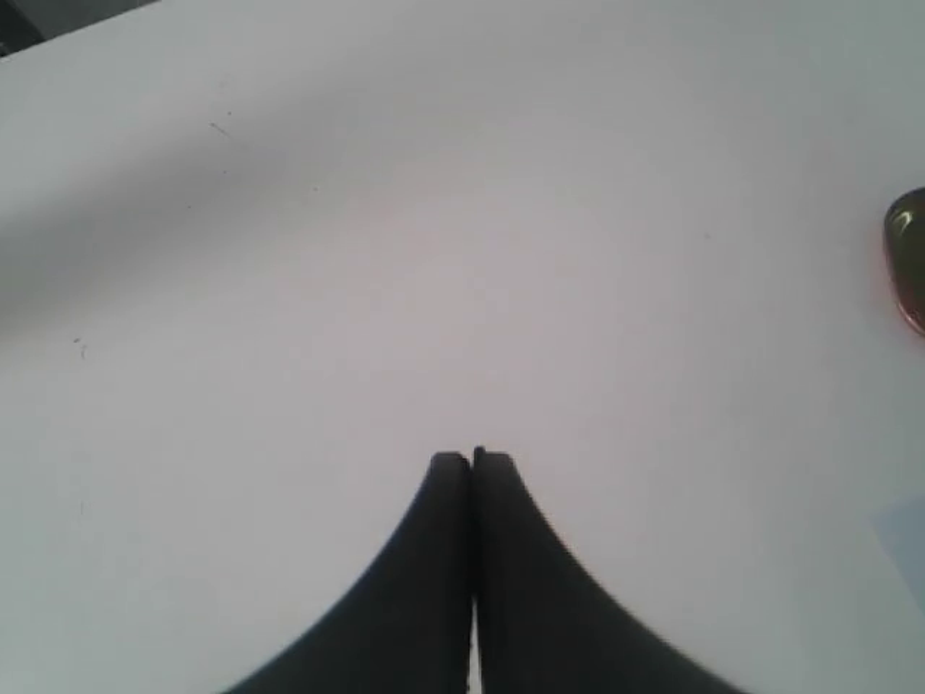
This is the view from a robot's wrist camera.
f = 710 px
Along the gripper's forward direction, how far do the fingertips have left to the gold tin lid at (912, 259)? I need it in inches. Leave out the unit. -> 9
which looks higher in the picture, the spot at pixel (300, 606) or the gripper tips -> the gripper tips
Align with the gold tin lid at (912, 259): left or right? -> right
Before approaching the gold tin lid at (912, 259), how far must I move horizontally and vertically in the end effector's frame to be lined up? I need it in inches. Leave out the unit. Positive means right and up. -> [8, -1]
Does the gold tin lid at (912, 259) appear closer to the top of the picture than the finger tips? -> yes
